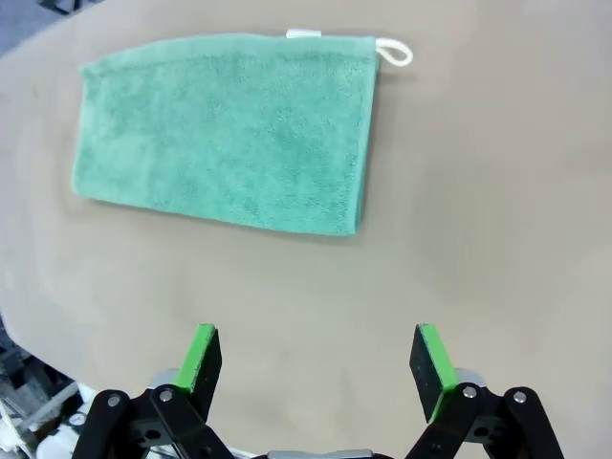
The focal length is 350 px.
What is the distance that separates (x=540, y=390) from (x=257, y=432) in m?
0.34

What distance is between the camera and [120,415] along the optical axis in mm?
83

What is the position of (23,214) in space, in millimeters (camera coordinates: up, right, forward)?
(37, -466, 430)

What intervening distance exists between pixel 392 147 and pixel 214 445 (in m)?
0.25

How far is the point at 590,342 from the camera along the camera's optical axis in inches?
10.17

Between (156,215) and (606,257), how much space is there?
1.515ft

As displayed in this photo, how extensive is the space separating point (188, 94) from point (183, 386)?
289mm

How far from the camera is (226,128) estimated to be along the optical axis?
305 mm

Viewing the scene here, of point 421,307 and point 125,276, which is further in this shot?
point 125,276

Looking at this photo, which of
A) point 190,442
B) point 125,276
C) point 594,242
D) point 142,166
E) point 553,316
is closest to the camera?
point 190,442

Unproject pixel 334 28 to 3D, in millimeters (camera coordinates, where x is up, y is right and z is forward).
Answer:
(180, 23, 260)

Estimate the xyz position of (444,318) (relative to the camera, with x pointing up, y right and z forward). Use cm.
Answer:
(-7.5, 12.5, 29.6)

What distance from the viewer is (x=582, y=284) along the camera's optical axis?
0.822 ft

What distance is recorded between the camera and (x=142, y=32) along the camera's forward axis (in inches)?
12.02

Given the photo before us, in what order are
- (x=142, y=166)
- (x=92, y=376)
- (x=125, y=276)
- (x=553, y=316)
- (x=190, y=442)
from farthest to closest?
(x=92, y=376) → (x=125, y=276) → (x=142, y=166) → (x=553, y=316) → (x=190, y=442)

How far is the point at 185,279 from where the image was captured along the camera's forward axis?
14.15 inches

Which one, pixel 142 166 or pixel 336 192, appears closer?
pixel 336 192

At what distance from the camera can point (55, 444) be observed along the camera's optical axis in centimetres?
47.3

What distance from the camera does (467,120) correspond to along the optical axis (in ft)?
0.82

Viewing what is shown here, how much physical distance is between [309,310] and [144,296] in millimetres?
206

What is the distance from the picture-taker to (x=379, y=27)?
0.25m

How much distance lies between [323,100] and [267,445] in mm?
410

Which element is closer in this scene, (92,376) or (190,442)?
(190,442)
